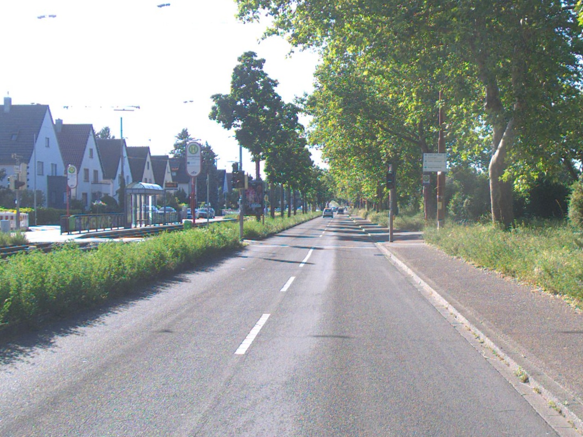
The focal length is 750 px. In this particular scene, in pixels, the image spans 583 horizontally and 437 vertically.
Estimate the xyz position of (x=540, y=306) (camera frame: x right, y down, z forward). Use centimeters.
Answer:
(360, 122, 1055)

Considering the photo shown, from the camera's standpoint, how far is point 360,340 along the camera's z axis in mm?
8561

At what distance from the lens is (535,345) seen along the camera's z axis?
7708 mm

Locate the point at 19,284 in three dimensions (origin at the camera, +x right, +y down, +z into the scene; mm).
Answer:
(-3304, 772, 9442)

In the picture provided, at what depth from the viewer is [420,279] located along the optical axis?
15.8 metres

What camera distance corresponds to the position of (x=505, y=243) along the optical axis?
56.1ft

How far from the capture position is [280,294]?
1334cm

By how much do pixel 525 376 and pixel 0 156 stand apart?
75422 millimetres

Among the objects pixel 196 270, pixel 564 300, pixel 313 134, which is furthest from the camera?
pixel 313 134

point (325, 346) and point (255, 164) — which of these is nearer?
point (325, 346)

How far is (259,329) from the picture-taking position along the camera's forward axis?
954 cm

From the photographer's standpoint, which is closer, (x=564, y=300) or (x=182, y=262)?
(x=564, y=300)

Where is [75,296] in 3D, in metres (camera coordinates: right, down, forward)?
(-3.08, 1.07, 11.04)

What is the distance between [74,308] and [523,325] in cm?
608

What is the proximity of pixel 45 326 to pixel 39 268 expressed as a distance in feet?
3.66

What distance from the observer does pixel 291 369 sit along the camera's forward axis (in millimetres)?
7180

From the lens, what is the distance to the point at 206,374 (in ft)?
23.2

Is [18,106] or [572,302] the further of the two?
[18,106]

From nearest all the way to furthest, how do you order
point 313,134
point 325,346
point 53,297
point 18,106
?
point 325,346 < point 53,297 < point 313,134 < point 18,106

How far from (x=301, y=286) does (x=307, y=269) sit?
373 centimetres

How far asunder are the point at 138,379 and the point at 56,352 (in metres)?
1.79

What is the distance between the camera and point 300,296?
1293 cm

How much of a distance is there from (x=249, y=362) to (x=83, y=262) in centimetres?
617
